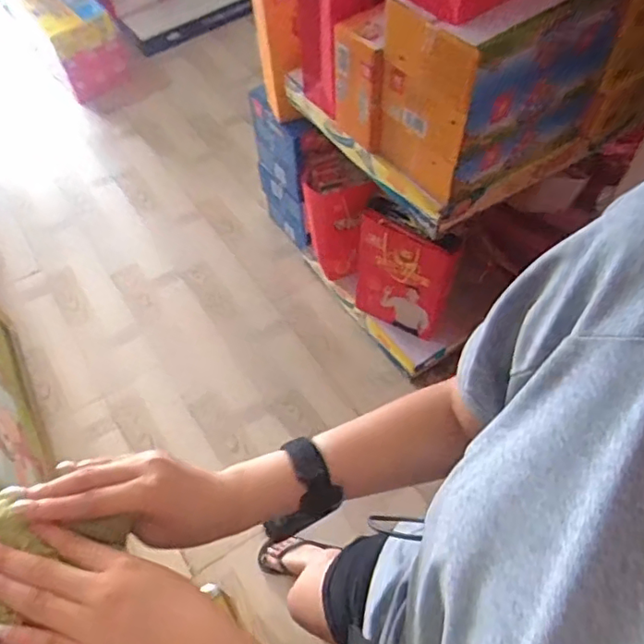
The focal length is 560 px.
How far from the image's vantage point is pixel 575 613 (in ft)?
0.772

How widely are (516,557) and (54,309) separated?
182.4 centimetres

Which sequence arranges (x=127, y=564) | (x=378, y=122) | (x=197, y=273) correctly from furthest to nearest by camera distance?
(x=197, y=273)
(x=378, y=122)
(x=127, y=564)

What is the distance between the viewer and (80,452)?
60.07 inches

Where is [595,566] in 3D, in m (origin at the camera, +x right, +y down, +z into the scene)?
(0.109, 0.098, 0.233)

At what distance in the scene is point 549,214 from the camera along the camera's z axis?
1.632 meters

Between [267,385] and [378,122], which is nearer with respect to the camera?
[378,122]

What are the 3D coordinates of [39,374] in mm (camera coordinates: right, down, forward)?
(-865, 161, 1680)

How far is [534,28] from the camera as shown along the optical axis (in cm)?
80.7

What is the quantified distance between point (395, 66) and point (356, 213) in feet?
1.937

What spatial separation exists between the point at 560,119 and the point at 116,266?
4.648 ft

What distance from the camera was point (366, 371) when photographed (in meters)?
1.619

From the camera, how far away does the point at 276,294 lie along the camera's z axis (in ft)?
5.810

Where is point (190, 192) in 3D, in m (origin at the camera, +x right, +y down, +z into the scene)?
(-0.482, -0.473, 2.046)

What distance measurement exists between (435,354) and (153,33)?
1.889m

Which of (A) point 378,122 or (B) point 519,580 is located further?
(A) point 378,122

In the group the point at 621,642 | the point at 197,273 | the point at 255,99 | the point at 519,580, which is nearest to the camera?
the point at 621,642

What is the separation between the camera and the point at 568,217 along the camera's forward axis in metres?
1.662

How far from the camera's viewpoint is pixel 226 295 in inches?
70.63

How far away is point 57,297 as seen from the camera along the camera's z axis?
72.49 inches

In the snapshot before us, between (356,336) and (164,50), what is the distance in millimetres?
1640

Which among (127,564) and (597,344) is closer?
(597,344)

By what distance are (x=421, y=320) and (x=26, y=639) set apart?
129.3 centimetres
